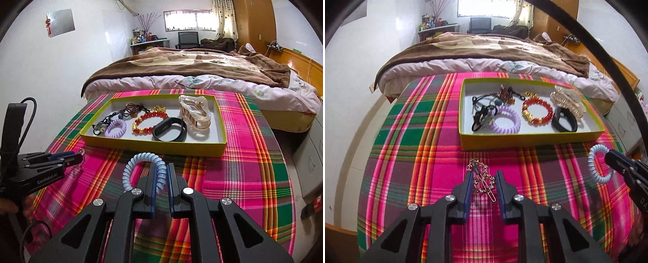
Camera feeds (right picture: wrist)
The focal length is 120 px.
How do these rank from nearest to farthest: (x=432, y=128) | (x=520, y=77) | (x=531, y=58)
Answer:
(x=432, y=128), (x=520, y=77), (x=531, y=58)

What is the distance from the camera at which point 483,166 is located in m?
0.152

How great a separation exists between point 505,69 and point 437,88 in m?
0.402

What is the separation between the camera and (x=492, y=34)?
50.19 inches

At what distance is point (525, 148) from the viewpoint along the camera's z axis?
17.2 centimetres

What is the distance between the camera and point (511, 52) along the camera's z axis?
66.7 cm

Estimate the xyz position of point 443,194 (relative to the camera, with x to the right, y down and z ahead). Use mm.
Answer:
(-48, 61, 129)

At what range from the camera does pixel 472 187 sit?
0.107m

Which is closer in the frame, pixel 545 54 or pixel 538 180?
pixel 538 180

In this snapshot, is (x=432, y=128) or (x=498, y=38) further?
(x=498, y=38)

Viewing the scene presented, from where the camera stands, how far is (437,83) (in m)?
0.273

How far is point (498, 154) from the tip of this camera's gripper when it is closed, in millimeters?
42

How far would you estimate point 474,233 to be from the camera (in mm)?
105

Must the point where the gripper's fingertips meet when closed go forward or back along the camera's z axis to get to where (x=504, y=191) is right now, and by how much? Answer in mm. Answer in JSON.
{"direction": "back", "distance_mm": 43}

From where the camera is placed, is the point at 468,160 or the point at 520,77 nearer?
the point at 468,160

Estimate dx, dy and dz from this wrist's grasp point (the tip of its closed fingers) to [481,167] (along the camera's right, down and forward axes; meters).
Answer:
(-0.004, -0.002, 0.020)

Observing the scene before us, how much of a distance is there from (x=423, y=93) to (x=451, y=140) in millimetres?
163

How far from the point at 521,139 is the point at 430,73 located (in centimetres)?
58.0

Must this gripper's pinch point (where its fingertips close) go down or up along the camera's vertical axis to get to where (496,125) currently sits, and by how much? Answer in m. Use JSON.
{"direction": "up", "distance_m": 0.058}

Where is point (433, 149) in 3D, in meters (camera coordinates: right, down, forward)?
(-0.072, 0.011, 0.163)

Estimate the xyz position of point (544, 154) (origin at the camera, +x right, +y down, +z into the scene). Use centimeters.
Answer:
(8.7, 1.9, 16.7)

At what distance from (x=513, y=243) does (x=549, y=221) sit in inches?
2.77

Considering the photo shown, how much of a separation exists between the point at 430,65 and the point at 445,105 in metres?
0.444

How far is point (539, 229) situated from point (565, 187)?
0.121 meters

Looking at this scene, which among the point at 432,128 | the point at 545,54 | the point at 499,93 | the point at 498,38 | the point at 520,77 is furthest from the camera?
the point at 498,38

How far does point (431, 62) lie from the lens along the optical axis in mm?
489

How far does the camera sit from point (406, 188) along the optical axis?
0.415 feet
